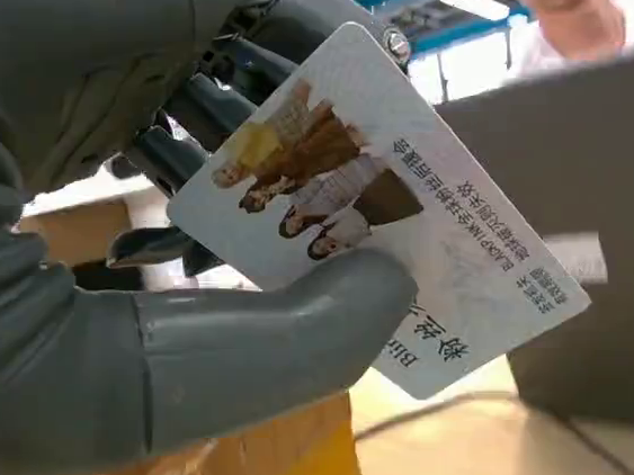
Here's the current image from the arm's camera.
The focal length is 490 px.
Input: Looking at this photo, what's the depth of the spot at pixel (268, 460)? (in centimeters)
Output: 24.4 centimeters
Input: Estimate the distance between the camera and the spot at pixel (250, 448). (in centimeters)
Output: 23.6 centimeters
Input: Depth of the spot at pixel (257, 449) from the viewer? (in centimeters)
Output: 23.8 centimeters
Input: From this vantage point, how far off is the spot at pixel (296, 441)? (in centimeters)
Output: 25.7 centimeters
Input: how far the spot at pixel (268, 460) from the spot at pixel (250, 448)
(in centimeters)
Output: 1.5 centimeters
